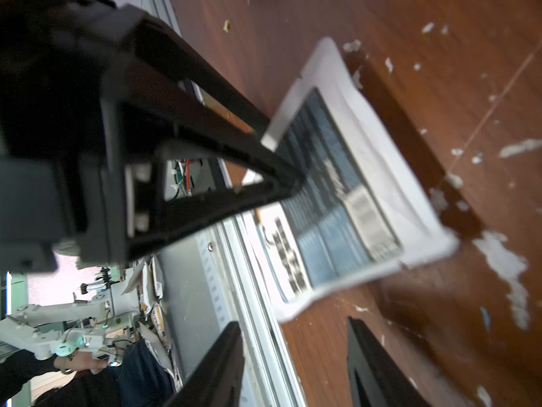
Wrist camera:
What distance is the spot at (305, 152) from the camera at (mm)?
124
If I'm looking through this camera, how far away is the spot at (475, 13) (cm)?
7
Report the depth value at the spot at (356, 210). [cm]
10
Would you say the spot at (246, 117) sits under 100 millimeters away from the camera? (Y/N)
N
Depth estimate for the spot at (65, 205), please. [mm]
66
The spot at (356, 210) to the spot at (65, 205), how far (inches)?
4
